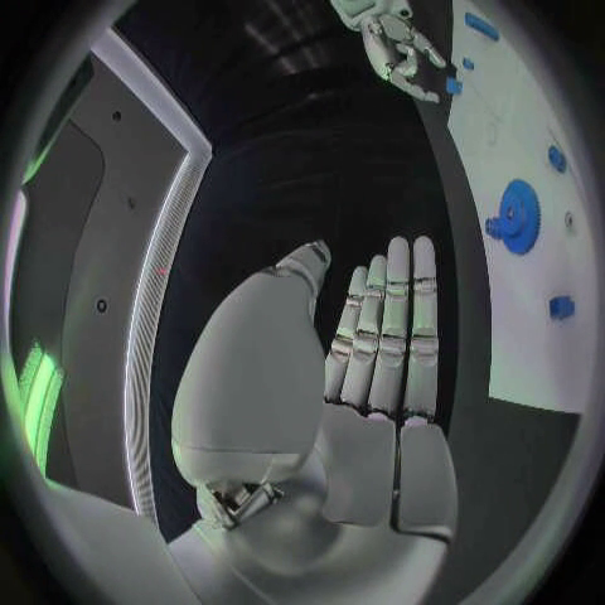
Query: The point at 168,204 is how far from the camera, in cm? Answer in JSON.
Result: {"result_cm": 89.7}
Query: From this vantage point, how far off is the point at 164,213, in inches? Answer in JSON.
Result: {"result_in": 34.5}
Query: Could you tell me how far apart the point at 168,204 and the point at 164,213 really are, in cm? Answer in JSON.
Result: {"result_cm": 6.5}
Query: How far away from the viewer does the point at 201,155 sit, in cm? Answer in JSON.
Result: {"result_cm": 110.5}
